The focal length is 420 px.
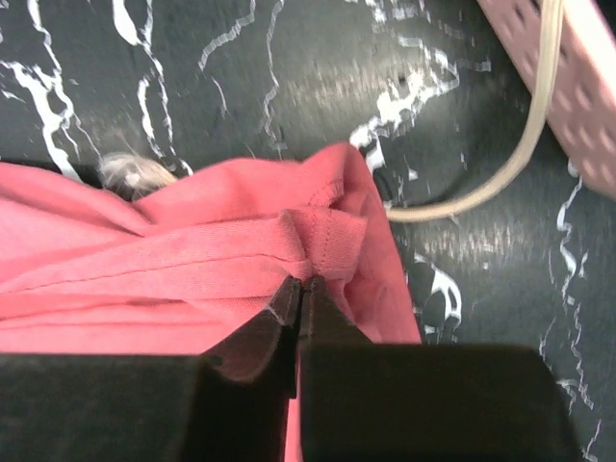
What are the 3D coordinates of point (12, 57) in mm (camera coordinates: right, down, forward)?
(-142, -84, 206)

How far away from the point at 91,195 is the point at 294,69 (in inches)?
4.28

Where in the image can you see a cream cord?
(504, 173)

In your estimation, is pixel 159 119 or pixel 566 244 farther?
pixel 159 119

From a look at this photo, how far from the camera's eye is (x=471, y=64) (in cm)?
16.8

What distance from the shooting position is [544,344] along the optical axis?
0.190 meters

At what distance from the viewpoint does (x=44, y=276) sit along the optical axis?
0.654ft

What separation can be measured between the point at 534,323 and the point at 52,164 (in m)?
0.249

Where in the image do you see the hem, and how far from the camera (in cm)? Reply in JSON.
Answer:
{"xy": [324, 242], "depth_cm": 15.3}

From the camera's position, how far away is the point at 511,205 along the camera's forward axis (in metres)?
0.178

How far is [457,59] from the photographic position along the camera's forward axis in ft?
0.554

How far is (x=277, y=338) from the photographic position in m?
0.087

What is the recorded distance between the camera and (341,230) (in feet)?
0.502

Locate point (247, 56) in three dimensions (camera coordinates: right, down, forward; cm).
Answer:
(-2.6, -7.7, 18.5)

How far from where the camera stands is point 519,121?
170mm

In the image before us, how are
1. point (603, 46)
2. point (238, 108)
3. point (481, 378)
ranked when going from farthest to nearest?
point (238, 108) > point (603, 46) > point (481, 378)

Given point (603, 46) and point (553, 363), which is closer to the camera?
point (603, 46)

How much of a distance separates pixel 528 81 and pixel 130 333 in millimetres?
220

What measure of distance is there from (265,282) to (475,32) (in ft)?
0.429
